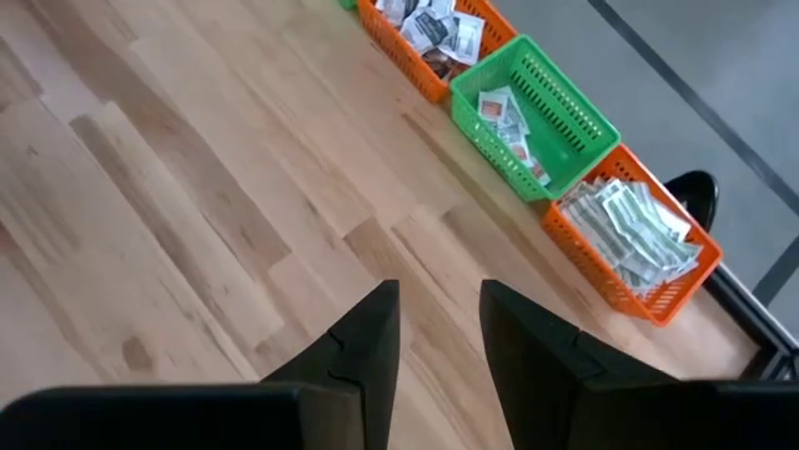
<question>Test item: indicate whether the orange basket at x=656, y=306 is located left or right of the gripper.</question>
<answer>Right</answer>
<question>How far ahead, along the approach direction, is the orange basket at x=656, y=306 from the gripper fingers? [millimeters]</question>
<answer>About 236 millimeters</answer>
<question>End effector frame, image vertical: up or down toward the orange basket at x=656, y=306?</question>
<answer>Down</answer>
